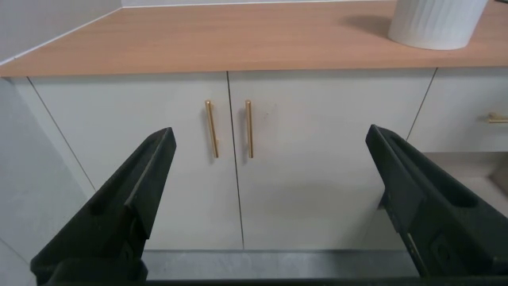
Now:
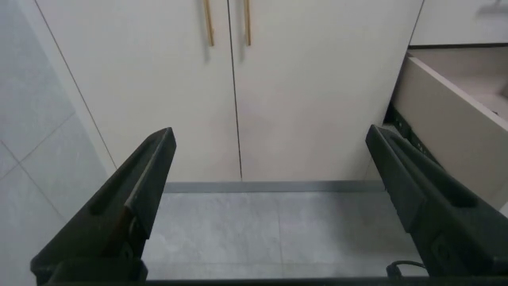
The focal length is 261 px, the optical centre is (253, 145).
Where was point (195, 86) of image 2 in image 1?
[200, 181]
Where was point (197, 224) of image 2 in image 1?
out of view
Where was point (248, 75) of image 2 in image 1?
[251, 173]
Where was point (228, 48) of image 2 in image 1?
[231, 154]
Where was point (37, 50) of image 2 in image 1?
[52, 158]
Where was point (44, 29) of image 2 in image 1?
[58, 141]
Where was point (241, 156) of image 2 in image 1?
[243, 229]
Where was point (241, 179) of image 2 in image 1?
[243, 246]
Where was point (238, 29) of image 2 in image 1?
[241, 141]
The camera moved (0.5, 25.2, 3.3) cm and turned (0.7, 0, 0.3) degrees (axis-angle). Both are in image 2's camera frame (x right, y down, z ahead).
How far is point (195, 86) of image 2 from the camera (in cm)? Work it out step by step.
Same point in image 1: (200, 181)
Lens distortion: small
Without the rotation = (200, 181) rotated by (-0.7, 0, -0.3) degrees = (200, 185)
Parallax in y = 185 − 86 = 99 px
Pixels from centre = 185 − 145 = 40 px
Depth = (focal length × move down − pixels from centre × move ahead) ÷ parallax = (261 × 25.2 − 40 × 3.3) ÷ 99 = (6577.2 − 132) ÷ 99 = 6445.2 ÷ 99 = 65.1 cm
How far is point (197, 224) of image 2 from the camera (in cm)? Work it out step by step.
Same point in image 1: out of view, so can't triangulate
Estimated depth ≈ 87.9 cm
